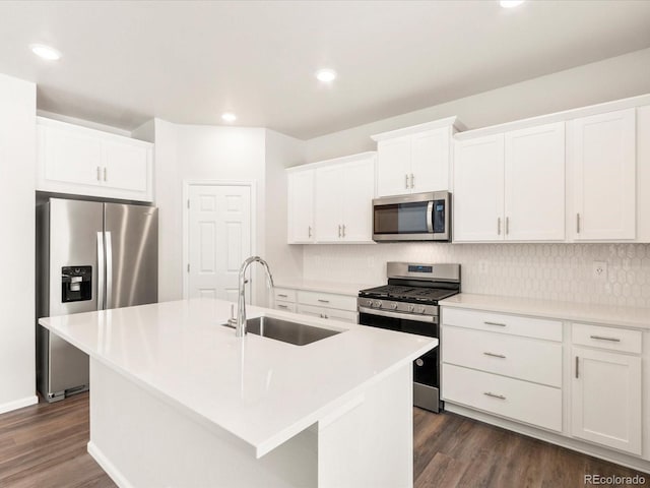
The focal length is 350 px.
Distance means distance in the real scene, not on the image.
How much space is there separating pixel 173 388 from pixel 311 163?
145 inches

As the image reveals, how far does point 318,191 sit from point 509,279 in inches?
84.9

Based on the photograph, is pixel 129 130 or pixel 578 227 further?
pixel 129 130

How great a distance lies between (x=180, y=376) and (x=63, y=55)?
2.62 metres

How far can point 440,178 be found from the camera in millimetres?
3055

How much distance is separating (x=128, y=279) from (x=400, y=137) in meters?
2.96

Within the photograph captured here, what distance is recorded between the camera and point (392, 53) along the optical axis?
8.16ft

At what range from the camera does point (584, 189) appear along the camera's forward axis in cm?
240

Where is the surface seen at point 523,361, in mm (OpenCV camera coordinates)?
(1362, 805, 2410)

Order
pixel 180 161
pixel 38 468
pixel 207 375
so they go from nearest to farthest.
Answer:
1. pixel 207 375
2. pixel 38 468
3. pixel 180 161

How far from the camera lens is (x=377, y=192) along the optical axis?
11.5ft

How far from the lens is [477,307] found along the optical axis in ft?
8.49

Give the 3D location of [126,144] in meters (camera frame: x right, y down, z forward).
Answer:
(-2.05, -1.02, 3.62)

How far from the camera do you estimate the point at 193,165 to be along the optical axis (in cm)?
407

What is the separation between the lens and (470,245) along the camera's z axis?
321 cm

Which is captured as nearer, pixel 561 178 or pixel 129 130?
pixel 561 178

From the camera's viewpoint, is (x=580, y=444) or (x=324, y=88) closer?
(x=580, y=444)

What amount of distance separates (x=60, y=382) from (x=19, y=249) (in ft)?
3.86

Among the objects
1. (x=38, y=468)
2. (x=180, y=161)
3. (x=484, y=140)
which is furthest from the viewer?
(x=180, y=161)

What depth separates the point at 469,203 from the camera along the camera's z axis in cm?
291

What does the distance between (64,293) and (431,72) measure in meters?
3.59

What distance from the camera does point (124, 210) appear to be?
3.43 m

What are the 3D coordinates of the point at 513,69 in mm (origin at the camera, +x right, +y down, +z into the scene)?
(1458, -1348, 2719)
